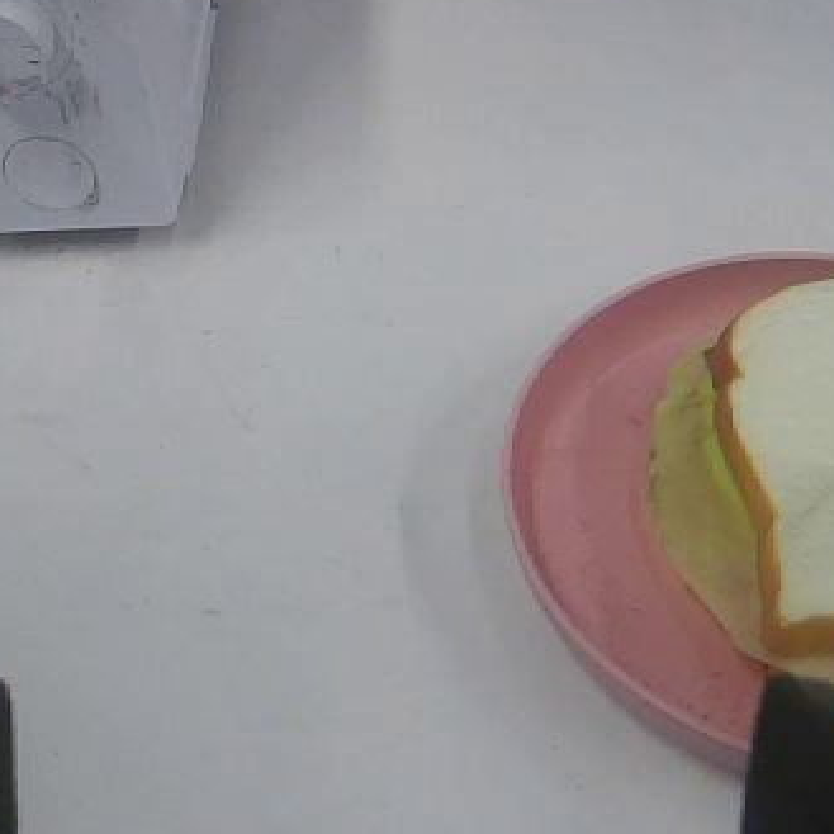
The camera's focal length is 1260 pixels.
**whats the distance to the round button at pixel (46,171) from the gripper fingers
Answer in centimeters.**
42.2 cm

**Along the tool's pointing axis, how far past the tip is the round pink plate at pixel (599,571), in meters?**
0.269 m

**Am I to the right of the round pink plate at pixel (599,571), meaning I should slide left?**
no

